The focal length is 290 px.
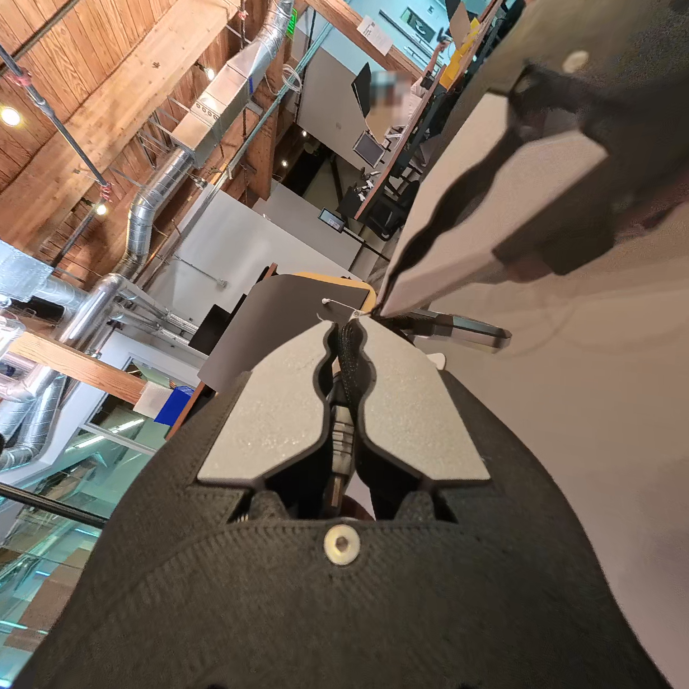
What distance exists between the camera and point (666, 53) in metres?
0.079

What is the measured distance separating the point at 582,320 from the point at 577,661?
36.7 centimetres

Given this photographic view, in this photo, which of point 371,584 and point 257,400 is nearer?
point 371,584

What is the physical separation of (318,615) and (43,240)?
375.4cm

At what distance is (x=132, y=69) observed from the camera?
108.43 inches

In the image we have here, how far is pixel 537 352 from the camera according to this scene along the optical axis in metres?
0.348

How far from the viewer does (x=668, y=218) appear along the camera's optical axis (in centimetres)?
28.7

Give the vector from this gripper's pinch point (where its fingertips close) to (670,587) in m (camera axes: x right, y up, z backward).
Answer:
(0.197, -0.158, -0.033)

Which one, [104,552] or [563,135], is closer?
[104,552]

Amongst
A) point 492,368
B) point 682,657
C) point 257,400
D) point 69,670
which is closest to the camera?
point 69,670

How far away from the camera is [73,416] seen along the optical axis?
3380 millimetres

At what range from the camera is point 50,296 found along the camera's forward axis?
236.4 centimetres

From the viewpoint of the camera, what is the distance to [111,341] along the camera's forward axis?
360.1cm

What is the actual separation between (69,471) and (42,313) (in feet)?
8.109

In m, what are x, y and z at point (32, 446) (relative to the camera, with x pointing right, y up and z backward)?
(-3.110, -1.018, -2.881)

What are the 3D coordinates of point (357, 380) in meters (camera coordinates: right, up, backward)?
(0.005, -0.013, -0.105)

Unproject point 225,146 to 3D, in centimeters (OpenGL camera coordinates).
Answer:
(-198.6, 329.4, -481.1)

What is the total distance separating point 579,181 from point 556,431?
10.55 inches

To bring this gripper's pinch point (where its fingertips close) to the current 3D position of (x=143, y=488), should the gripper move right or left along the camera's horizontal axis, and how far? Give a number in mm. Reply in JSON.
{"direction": "left", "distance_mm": 43}

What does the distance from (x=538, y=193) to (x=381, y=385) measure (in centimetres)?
8.8

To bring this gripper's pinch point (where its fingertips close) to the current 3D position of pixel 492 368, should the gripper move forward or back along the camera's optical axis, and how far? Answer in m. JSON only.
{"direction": "forward", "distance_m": 0.257}

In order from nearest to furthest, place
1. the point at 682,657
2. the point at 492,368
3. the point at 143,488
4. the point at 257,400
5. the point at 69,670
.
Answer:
the point at 69,670, the point at 143,488, the point at 257,400, the point at 682,657, the point at 492,368

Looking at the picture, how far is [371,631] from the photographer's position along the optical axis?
0.132ft

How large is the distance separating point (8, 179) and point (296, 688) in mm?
3915

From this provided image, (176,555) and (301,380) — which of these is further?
(301,380)

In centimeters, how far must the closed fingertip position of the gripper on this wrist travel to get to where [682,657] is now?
26.3

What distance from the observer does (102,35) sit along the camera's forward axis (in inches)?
97.28
